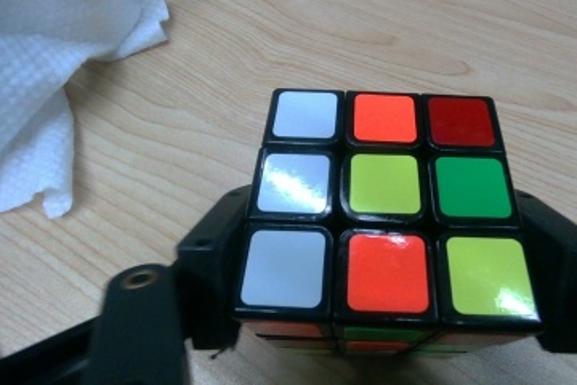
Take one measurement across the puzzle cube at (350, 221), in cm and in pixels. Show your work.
Physical span ~ 5.0 cm
Edges: (247, 218), (521, 228)
Span in pixels = sqrt((521 - 247)**2 + (228 - 218)**2) = 274 px
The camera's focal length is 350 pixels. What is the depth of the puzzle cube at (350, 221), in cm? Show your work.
Depth = focal length * physical span / span in pixels = 350 * 5.0 / 274 = 6.4 cm
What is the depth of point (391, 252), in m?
0.060
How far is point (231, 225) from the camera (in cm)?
7.0
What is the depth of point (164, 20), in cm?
18.8
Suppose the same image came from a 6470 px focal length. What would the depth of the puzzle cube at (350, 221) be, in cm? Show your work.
Depth = focal length * physical span / span in pixels = 6470 * 5.0 / 274 = 118.1 cm
